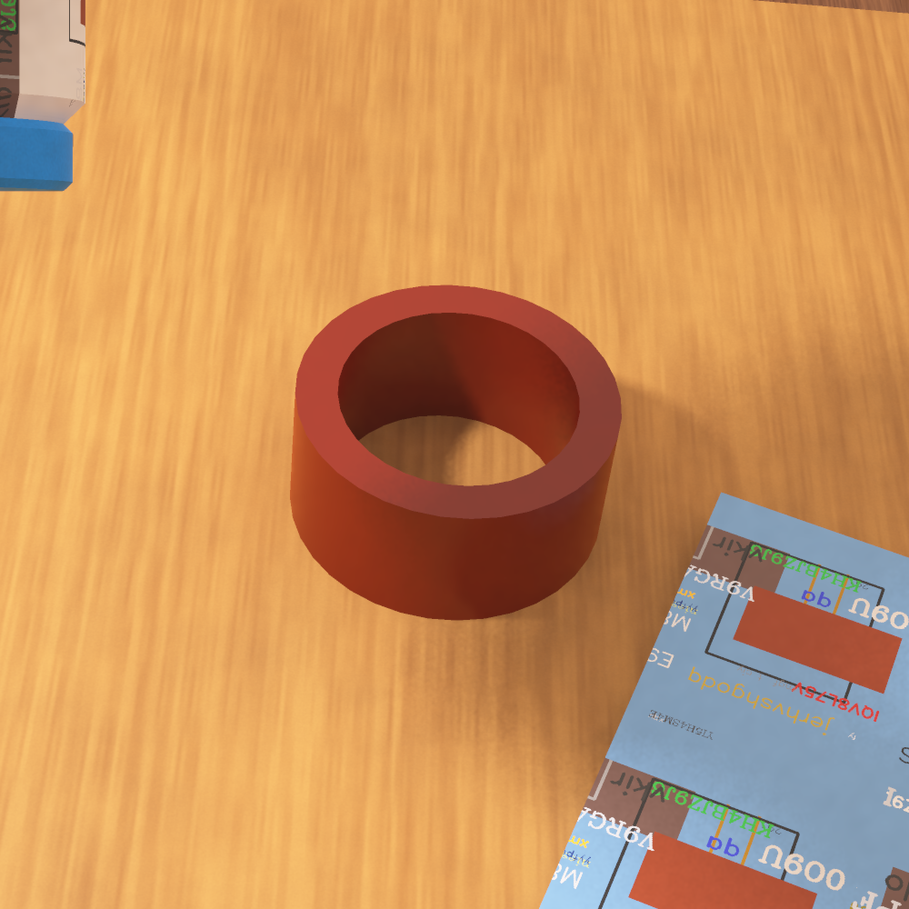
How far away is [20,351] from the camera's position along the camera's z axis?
74.6 centimetres

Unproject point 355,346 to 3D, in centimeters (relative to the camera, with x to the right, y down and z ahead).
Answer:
(-3.1, -3.4, 69.3)

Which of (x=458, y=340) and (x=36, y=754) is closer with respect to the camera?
(x=36, y=754)

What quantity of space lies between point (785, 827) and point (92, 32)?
1.448 ft

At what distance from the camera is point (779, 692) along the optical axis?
2.157 feet

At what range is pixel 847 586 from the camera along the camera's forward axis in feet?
2.260

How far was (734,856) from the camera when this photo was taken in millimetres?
616

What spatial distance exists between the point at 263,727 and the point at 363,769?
0.108ft

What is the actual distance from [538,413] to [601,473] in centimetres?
5.8

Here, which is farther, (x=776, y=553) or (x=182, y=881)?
(x=776, y=553)

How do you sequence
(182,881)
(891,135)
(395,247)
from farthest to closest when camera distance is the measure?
1. (891,135)
2. (395,247)
3. (182,881)

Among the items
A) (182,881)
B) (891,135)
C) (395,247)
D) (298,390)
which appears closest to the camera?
(182,881)

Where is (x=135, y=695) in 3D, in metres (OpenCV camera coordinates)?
(-0.095, 0.072, 0.651)

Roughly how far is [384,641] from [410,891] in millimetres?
89

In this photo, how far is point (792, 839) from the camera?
62.1 centimetres

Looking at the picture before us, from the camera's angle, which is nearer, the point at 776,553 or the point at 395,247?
the point at 776,553

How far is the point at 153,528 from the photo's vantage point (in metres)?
0.697

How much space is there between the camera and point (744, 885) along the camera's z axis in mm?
609

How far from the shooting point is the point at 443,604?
676mm

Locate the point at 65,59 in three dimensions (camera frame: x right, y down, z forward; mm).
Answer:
(-85, -87, 480)

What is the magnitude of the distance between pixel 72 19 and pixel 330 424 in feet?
0.693

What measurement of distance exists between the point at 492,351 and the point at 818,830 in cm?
19.3

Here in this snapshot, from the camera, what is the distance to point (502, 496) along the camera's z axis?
0.654 metres
